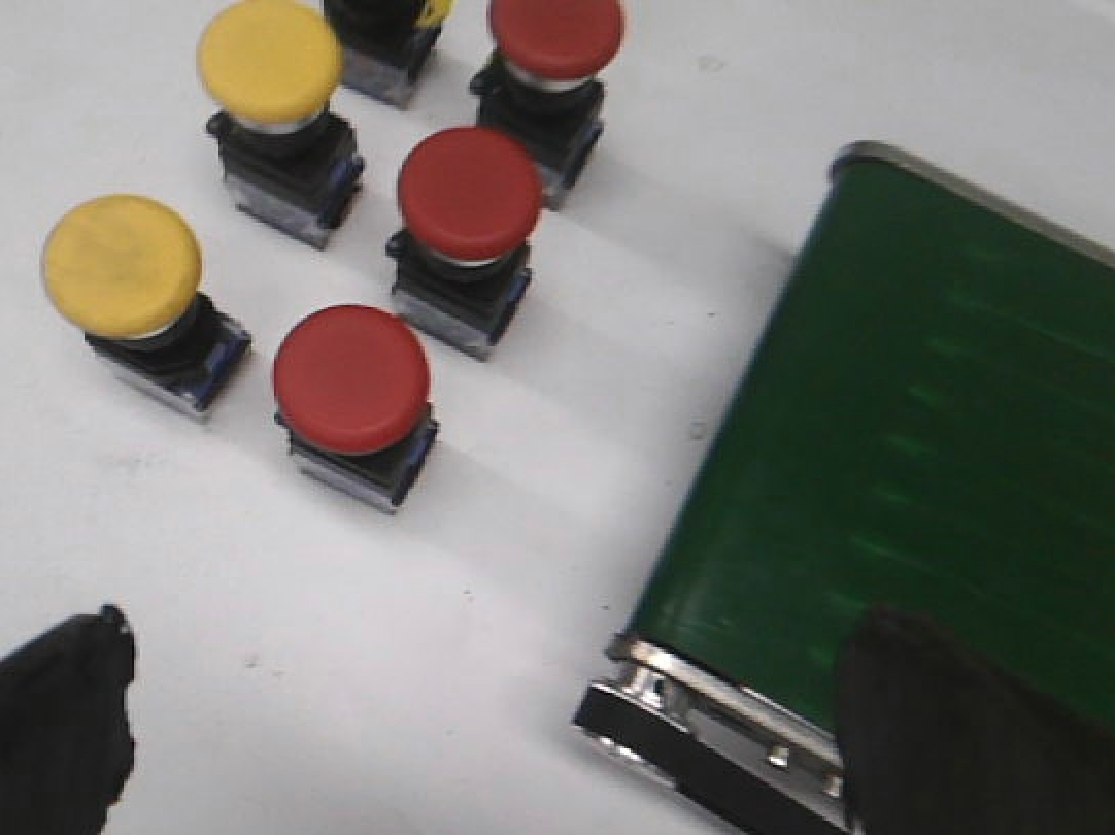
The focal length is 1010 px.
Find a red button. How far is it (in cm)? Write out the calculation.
Position in the image: (353, 365)
Edge pixels: (273, 380), (429, 380)
Apparent span = 429 − 273 = 156 px
True span ≈ 3.8 cm
Distance from the camera = focal length × true span ÷ apparent span = 1010 × 3.8 ÷ 156 = 24.6 cm
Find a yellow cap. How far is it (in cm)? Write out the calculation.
Position in the image: (118, 256)
Edge pixels: (44, 265), (200, 265)
Apparent span = 200 − 44 = 156 px
True span ≈ 3.7 cm
Distance from the camera = focal length × true span ÷ apparent span = 1010 × 3.7 ÷ 156 = 24.0 cm
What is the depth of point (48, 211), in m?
0.33
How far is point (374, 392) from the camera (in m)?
0.24
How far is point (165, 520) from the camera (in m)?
0.30
